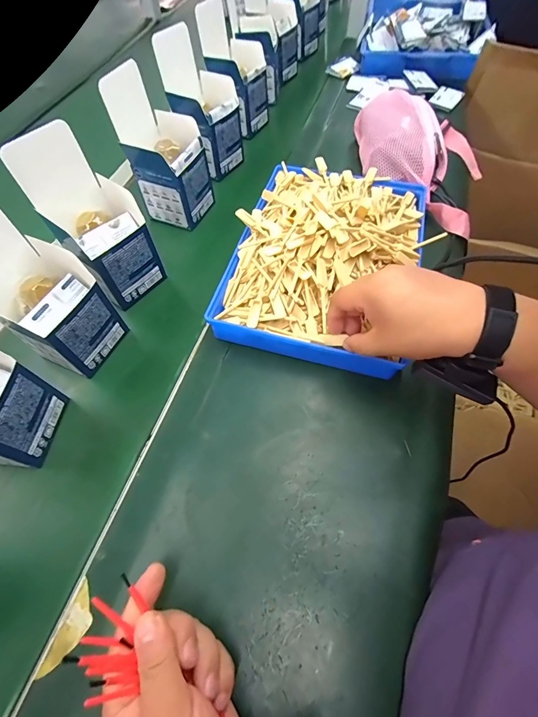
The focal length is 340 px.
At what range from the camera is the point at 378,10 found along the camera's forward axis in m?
0.93

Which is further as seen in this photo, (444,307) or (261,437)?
(261,437)

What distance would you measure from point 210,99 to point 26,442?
1.932ft

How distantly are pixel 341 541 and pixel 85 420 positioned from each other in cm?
31.1

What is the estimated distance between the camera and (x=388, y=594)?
0.939 ft

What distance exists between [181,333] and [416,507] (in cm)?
37.1

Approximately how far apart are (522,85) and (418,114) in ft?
1.11

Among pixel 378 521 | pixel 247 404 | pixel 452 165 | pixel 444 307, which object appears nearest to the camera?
pixel 444 307

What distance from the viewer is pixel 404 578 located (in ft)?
0.96

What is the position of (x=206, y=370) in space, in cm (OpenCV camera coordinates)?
(-7.5, 1.4, 40.7)

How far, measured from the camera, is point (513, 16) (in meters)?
1.02

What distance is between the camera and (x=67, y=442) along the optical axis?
0.38 m

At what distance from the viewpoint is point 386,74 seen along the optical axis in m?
0.73

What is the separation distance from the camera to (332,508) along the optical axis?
326mm

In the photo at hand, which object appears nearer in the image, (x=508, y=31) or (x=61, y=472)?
(x=61, y=472)

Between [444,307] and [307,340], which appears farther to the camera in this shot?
[307,340]

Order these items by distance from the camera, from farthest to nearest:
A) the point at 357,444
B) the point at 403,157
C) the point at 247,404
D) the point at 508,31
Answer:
the point at 508,31 > the point at 403,157 > the point at 247,404 > the point at 357,444

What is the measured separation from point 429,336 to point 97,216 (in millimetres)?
405

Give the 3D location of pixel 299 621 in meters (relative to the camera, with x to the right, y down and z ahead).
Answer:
(0.025, 0.220, 0.284)

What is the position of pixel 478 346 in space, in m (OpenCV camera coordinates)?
(0.166, -0.009, 0.268)

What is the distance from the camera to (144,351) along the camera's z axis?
1.550 ft

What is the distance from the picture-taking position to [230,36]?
25.40 inches

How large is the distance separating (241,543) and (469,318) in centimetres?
28.2
